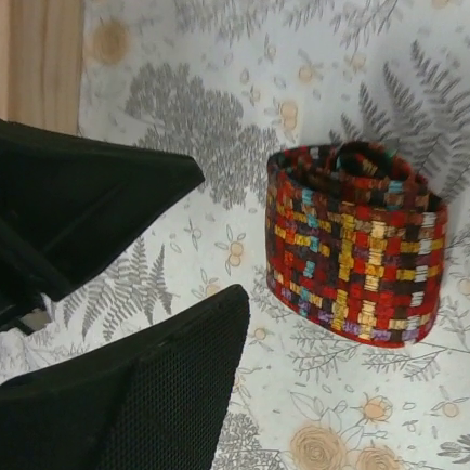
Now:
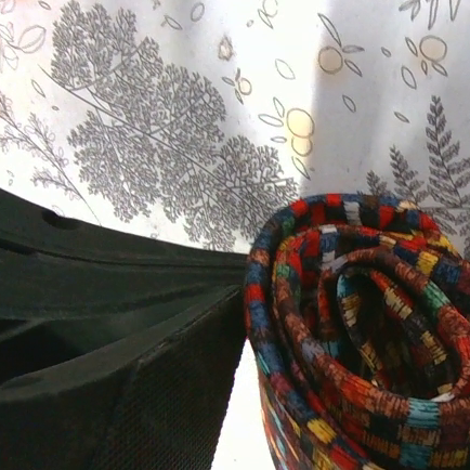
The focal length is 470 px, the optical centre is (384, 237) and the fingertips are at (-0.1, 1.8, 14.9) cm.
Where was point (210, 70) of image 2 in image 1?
[235, 89]
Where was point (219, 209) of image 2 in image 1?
[236, 175]
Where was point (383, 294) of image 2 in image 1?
[361, 162]
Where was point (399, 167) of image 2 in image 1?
[346, 124]
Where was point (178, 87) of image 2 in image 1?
[213, 102]
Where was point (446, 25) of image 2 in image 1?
[364, 47]
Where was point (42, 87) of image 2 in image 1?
[116, 118]
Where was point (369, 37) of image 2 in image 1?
[325, 58]
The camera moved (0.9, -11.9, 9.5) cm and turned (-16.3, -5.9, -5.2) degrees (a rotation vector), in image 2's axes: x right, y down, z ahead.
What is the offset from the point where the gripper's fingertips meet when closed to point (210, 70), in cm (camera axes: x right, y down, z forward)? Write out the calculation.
In image 1: (235, 89)
Lens distortion: small
With the camera's turn undone = (235, 89) rotated by (16.3, 5.9, 5.2) degrees = (291, -84)
Parallax in y = -84 − 70 = -154 px
Pixels from centre = -84 − 237 = -321 px
Depth = (focal length × move down − pixels from centre × move ahead) ÷ parallax = (470 × (-11.9) − (-321) × 9.5) ÷ (-154) = (-5593 − (-3049.5)) ÷ (-154) = -2543.5 ÷ (-154) = 16.5 cm
Right of the camera = (x − centre x) × depth ÷ focal length = (210 − 384) × 16.5 ÷ 470 = -6.1 cm
Down from the camera = (y − centre y) × depth ÷ focal length = (70 − 237) × 16.5 ÷ 470 = -5.9 cm
Offset = (right, down, depth) − fingertips = (-6.1, -5.9, 16.5) − (-0.1, 1.8, 14.9) = (-6.0, -7.7, 1.6) cm
Between the fingers? no
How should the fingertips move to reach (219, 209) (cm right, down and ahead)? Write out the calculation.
In image 1: (236, 175)
Lens distortion: small
With the camera's turn undone = (236, 175) rotated by (16.3, 5.9, 5.2) degrees = (290, 21)
Parallax in y = 21 − 209 = -188 px
Pixels from centre = 21 − 237 = -216 px
Depth = (focal length × move down − pixels from centre × move ahead) ÷ parallax = (470 × (-11.9) − (-216) × 9.5) ÷ (-188) = (-5593 − (-2052)) ÷ (-188) = -3541 ÷ (-188) = 18.8 cm
Right of the camera = (x − centre x) × depth ÷ focal length = (219 − 384) × 18.8 ÷ 470 = -6.6 cm
Down from the camera = (y − centre y) × depth ÷ focal length = (209 − 237) × 18.8 ÷ 470 = -1.1 cm
Offset = (right, down, depth) − fingertips = (-6.6, -1.1, 18.8) − (-0.1, 1.8, 14.9) = (-6.5, -2.9, 3.9) cm
Between the fingers? no
